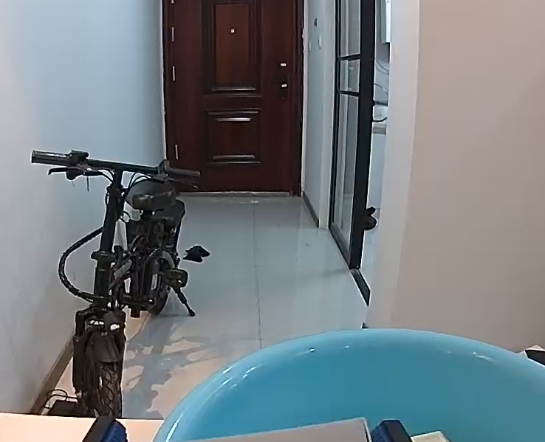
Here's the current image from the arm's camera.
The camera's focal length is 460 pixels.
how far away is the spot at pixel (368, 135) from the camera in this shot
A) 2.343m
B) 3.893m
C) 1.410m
A

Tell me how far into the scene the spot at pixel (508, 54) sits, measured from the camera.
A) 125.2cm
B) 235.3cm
A

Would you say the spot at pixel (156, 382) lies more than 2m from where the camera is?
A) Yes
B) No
B

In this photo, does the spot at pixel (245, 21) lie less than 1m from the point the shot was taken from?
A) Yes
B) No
B

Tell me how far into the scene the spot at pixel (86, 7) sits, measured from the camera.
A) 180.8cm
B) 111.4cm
A

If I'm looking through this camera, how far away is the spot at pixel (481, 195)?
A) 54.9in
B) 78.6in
A

